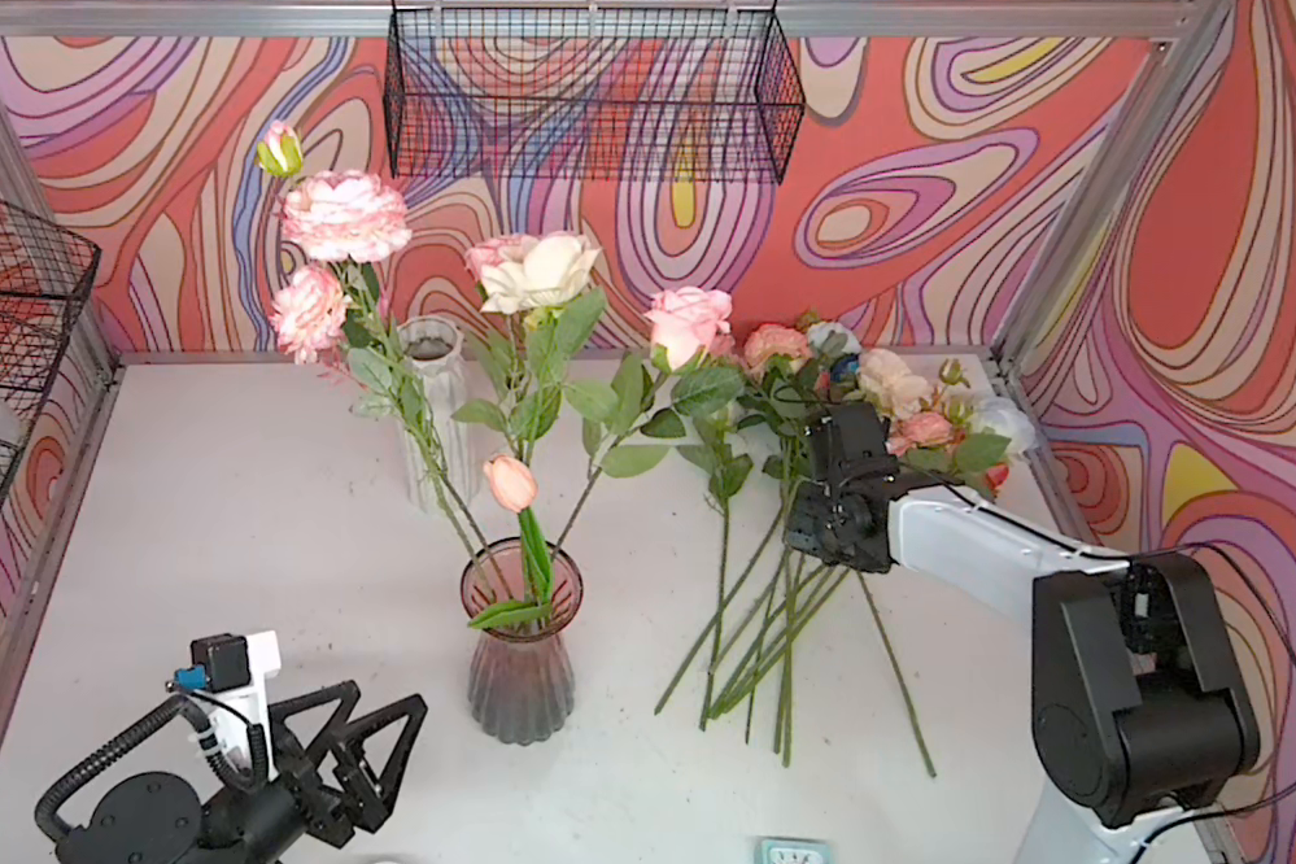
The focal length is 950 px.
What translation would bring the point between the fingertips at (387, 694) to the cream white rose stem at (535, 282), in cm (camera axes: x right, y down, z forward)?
10.5, -29.5, 1.4
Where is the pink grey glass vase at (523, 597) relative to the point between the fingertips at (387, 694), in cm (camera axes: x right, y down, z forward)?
9.8, -4.9, 12.7
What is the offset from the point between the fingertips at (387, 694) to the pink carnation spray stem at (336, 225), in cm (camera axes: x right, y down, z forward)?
-1.8, -31.1, -9.6
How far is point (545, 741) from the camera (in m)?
0.894
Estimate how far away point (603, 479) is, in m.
0.745
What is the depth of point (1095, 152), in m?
1.068
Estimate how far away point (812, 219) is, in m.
1.144
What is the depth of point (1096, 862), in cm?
55.5
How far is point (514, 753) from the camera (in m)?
0.889
